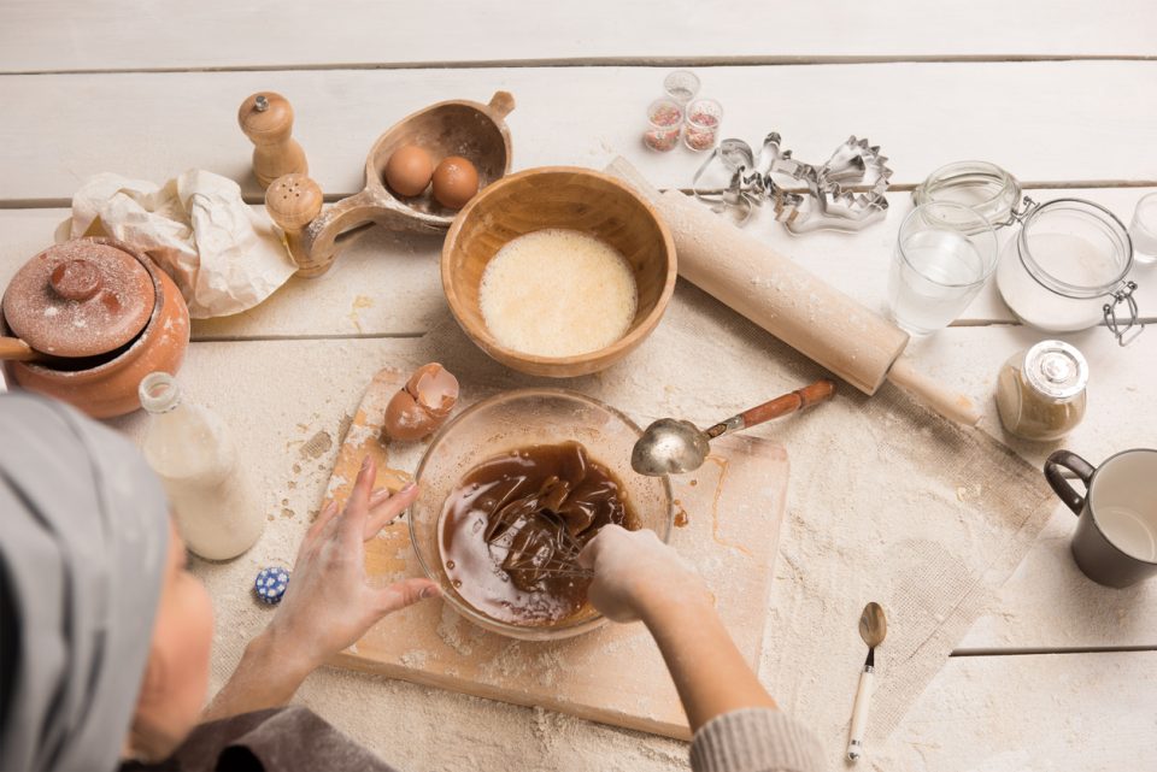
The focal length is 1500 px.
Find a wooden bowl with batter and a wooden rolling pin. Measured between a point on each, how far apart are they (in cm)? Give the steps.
Wooden bowl with batter: pixel (559, 212), depth ≈ 144.9 cm
Wooden rolling pin: pixel (791, 302), depth ≈ 142.2 cm
Difference in the image plane ≈ 23.6 cm
Depth difference = 144.9 − 142.2 = 2.7 cm
Distance = √(difference in the image plane² + depth difference²) = √(23.6² + 2.7²) = 23.8 cm
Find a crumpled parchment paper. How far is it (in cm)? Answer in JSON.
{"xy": [189, 236], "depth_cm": 142.9}
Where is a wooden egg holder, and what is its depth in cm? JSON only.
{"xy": [376, 198], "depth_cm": 146.6}
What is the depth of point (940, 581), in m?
1.353
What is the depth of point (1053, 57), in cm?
162.7
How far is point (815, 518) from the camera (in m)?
1.377
